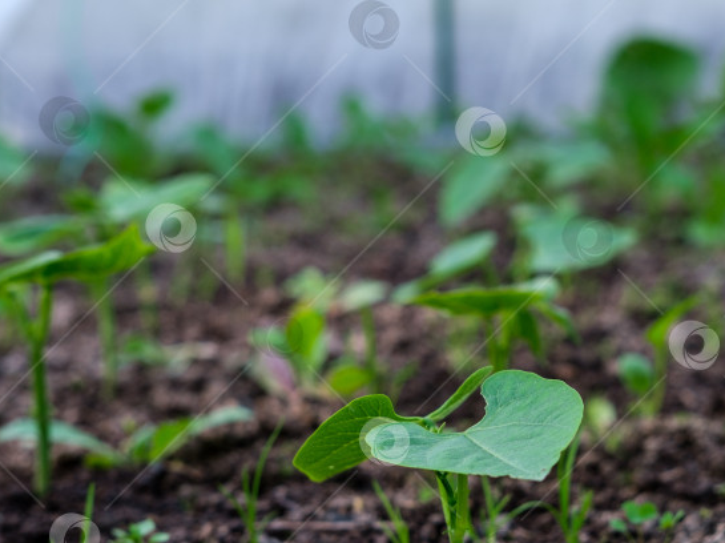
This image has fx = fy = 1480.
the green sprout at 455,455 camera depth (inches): 18
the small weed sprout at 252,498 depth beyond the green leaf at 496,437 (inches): 7
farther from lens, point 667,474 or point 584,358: point 584,358
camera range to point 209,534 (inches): 24
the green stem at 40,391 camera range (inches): 25
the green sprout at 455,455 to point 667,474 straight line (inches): 9
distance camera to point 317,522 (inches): 25
